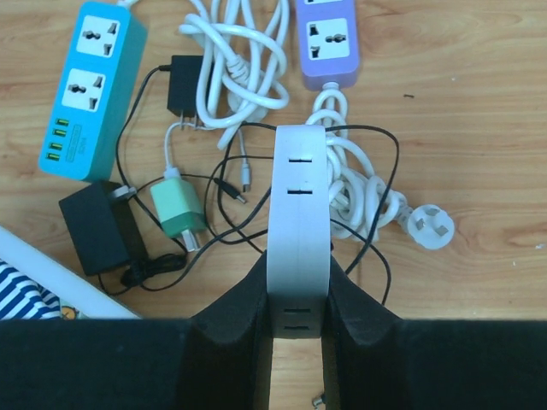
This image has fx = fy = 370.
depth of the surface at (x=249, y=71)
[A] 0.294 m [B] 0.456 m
A
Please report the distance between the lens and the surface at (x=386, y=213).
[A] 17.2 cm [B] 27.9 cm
B
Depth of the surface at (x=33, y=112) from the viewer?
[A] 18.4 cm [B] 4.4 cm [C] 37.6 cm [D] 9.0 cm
C
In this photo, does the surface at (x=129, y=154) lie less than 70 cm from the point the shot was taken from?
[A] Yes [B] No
A
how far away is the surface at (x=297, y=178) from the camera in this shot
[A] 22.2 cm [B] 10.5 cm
B
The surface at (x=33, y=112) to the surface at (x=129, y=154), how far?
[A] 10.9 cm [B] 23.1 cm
A
